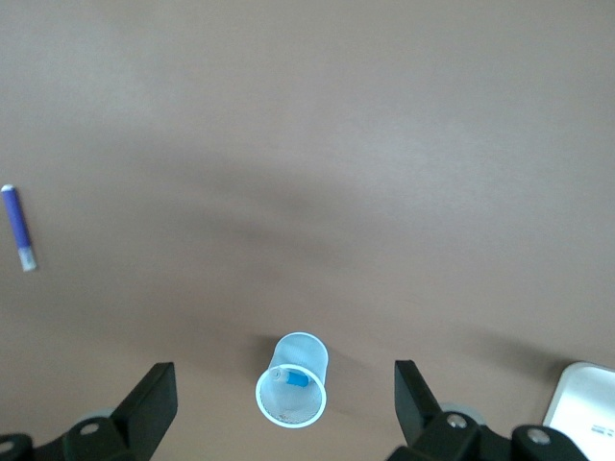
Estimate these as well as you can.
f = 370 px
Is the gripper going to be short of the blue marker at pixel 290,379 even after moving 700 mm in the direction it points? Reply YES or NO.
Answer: NO
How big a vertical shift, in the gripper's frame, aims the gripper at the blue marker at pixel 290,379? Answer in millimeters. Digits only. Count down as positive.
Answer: 201
